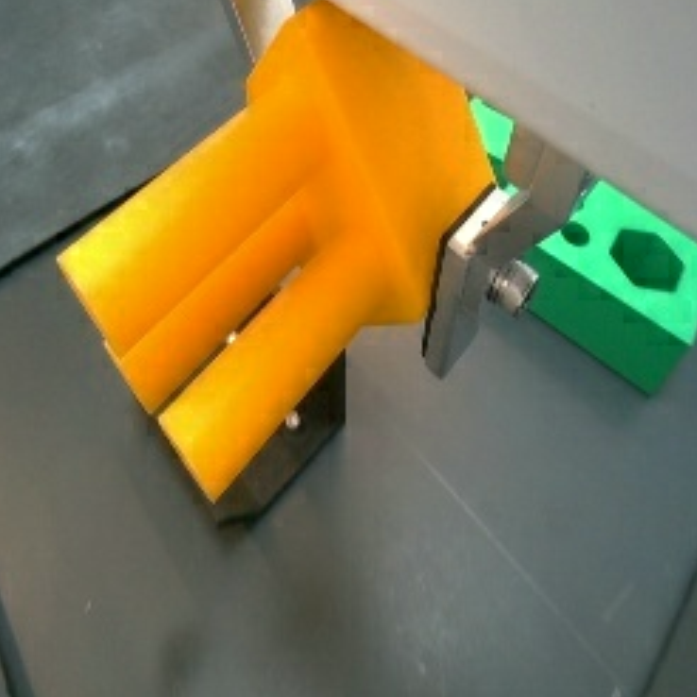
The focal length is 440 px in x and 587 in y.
**What's the z-distance of the spot at pixel 222,619 from the camera?**
263 mm.

**Along the viewing direction, how far away is the spot at pixel 89,46?**
417 mm.

**Say the depth of the spot at pixel 534,474.**
307 mm.

**Estimate the real-world distance between the spot at pixel 35,590 and the spot at pixel 624,347.**
419 mm.

**Along the viewing direction, how far away is the spot at pixel 624,347?**
329 mm.

**Depth-wise, the spot at pixel 236,372 or the spot at pixel 35,590: which comes first?**
The spot at pixel 236,372.

**What is the distance between the camera and the spot at pixel 55,349?**
352 mm.

**How far is the spot at pixel 236,372 from the spot at pixel 89,46?**
441 mm.

